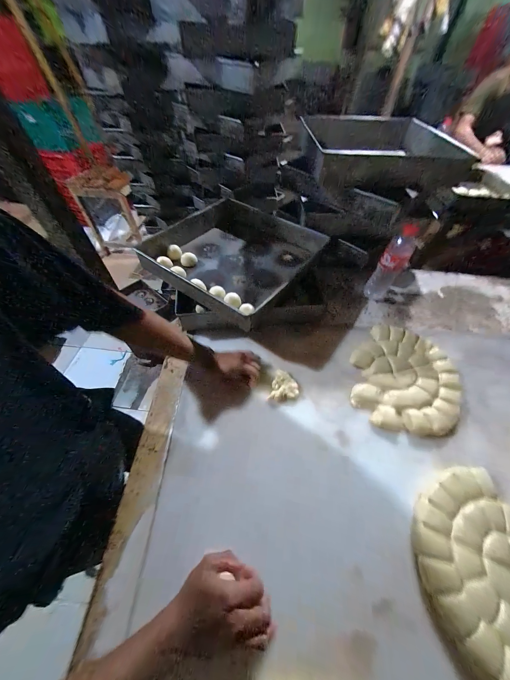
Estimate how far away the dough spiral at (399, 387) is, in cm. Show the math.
Endpoints: (350, 393), (463, 393)
True size ≈ 28.4 cm
Size in pixels = 463 - 350 = 113 px
Focal length ≈ 230 px
Depth = focal length · true size / size in pixels = 230 · 28.4 / 113 = 57.8 cm
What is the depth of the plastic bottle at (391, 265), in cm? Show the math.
Endpoints: (417, 222), (371, 299)
True size ≈ 26.9 cm
Size in pixels = √((417 - 371)² + (299 - 222)²) = 90 px
Depth = focal length · true size / size in pixels = 230 · 26.9 / 90 = 68.7 cm
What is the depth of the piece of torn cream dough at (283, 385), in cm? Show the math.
Endpoints: (280, 369), (280, 402)
True size ≈ 7.9 cm
Size in pixels = 402 - 369 = 33 px
Depth = focal length · true size / size in pixels = 230 · 7.9 / 33 = 55.1 cm
